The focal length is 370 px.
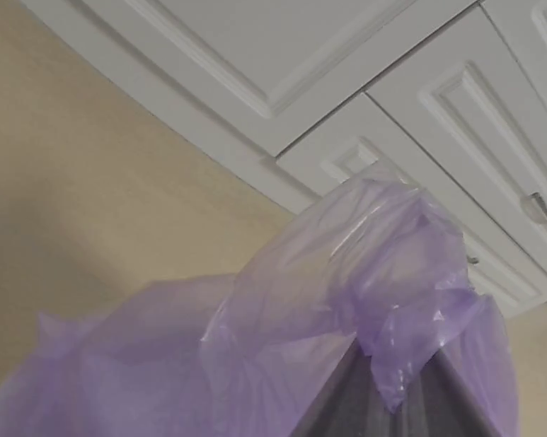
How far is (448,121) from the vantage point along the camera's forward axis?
45.1cm

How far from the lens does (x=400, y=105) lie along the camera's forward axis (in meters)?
0.447

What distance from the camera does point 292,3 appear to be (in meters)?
0.379

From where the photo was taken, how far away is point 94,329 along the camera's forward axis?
0.374 meters

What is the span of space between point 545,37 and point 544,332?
1473mm

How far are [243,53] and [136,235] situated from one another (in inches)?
10.11

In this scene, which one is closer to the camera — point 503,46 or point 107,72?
point 503,46

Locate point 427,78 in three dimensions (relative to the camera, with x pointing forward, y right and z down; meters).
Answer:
(0.410, 0.188, -0.175)

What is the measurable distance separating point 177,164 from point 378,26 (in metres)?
0.341

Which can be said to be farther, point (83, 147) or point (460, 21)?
point (83, 147)

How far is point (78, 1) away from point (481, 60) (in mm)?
538

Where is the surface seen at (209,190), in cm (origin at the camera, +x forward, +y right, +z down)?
(56.6, -9.7, -4.0)

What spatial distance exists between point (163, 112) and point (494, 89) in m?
0.474

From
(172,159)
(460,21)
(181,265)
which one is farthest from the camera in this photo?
(172,159)

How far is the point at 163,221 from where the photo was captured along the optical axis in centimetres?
49.1

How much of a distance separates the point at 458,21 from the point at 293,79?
0.221 meters

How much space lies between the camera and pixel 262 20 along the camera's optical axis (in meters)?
0.403

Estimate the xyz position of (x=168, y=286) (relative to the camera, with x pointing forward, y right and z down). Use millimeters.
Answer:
(449, -125, 80)

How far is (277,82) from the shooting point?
0.462 meters

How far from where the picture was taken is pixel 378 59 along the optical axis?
0.408 meters

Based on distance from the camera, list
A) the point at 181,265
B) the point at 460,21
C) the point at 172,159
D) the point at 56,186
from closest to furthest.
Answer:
the point at 460,21
the point at 56,186
the point at 181,265
the point at 172,159

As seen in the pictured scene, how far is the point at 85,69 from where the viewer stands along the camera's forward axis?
499 mm
